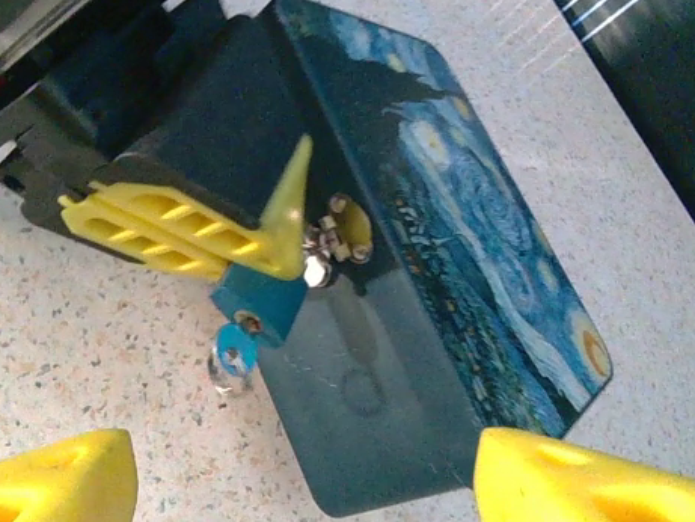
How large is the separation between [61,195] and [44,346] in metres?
0.098

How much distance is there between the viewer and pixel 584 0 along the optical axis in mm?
569

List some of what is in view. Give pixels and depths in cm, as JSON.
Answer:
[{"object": "small teal padlock", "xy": [260, 296], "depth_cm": 16.3}, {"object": "starry-night lid", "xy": [475, 249], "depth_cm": 21.8}, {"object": "key", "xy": [231, 353], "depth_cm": 15.7}]

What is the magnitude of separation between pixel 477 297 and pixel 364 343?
0.042 meters

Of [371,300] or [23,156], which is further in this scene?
[371,300]

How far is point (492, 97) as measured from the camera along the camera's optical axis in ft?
1.444

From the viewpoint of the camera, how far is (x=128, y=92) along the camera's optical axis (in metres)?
0.121

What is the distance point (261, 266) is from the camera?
0.528 ft

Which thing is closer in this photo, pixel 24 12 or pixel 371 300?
pixel 24 12

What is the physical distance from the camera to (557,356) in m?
0.228

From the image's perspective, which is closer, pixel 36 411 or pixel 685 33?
pixel 36 411

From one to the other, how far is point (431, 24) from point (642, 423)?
304 millimetres

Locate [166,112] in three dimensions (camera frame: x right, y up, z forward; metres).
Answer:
(-0.039, 0.032, 0.123)

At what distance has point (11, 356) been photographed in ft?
0.656

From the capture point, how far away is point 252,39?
14.6cm

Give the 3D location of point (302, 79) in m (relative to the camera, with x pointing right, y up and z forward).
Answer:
(-0.015, 0.060, 0.192)

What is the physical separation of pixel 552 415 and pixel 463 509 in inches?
4.01

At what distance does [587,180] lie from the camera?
46.6cm
